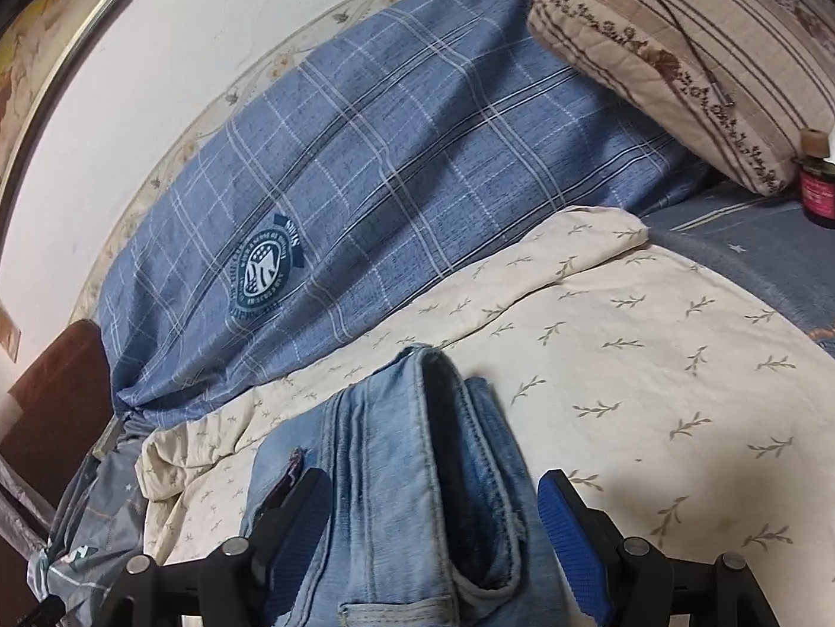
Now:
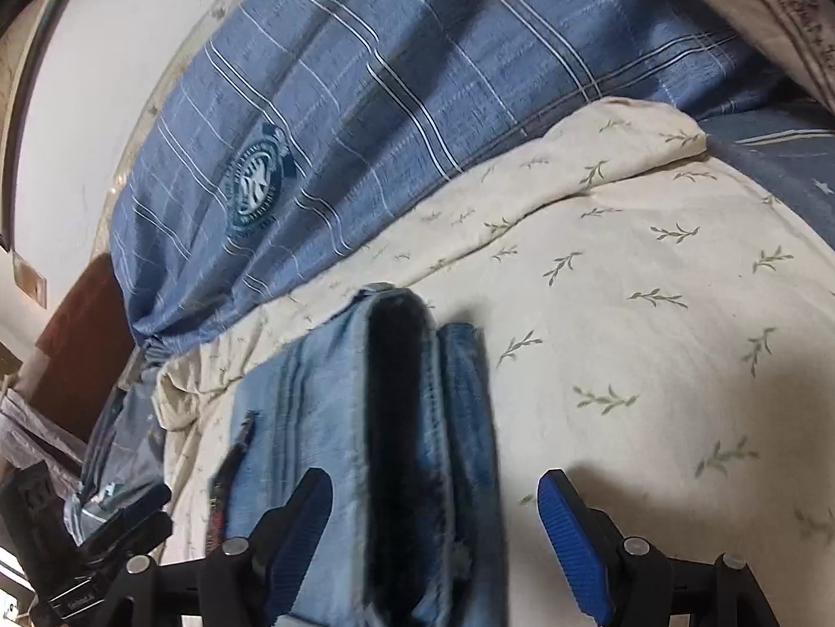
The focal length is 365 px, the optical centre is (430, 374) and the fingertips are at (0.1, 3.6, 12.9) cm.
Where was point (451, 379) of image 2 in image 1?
[480, 413]
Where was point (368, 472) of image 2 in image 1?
[436, 470]
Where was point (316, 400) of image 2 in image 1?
[374, 429]
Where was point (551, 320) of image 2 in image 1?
[548, 367]
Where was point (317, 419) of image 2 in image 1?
[378, 442]
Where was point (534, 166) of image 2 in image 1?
[519, 263]
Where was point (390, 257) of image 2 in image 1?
[394, 342]
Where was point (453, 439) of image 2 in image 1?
[493, 449]
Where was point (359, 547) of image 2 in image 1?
[438, 526]
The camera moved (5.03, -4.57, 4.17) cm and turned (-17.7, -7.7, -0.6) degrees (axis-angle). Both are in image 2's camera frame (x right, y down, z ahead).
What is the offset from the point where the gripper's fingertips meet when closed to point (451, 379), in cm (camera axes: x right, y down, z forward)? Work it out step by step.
In image 1: (480, 413)
Lens distortion: small
Corrected for the turn = (480, 413) rotated by (17.7, 7.7, 0.6) degrees = (533, 299)
Shift in x = 533 - 451 = 82 px
Pixels from centre = 533 - 430 = 103 px
Depth = (focal length * move right - pixels from centre * move ahead) / shift = (365 * 5.03 - 103 * 4.17) / 82 = (1835.95 - 429.51) / 82 = 1406.44 / 82 = 17.2 cm
Right of the camera = (x - centre x) * depth / focal length = (451 - 430) * 17.2 / 365 = 1.0 cm
Down from the camera = (y - centre y) * depth / focal length = (379 - 374) * 17.2 / 365 = 0.2 cm
From the fingertips = (right, down, depth) - fingertips = (1.0, 0.2, 17.2) - (0.1, 3.6, 12.9) = (0.9, -3.4, 4.3) cm
Between the fingers? no
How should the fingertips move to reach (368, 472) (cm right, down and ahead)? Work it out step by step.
In image 1: (436, 470)
Lens distortion: small
Corrected for the turn = (436, 470) rotated by (17.7, 7.7, 0.6) degrees = (484, 356)
Shift in x = 484 - 368 = 116 px
Pixels from centre = 484 - 430 = 54 px
Depth = (focal length * move right - pixels from centre * move ahead) / shift = (365 * 5.03 - 54 * 4.17) / 116 = (1835.95 - 225.18) / 116 = 1610.77 / 116 = 13.9 cm
Right of the camera: about -2.5 cm
Down from the camera: about 3.9 cm
From the fingertips = (right, down, depth) - fingertips = (-2.5, 3.9, 13.9) - (0.1, 3.6, 12.9) = (-2.6, 0.3, 1.0) cm
Between the fingers? maybe
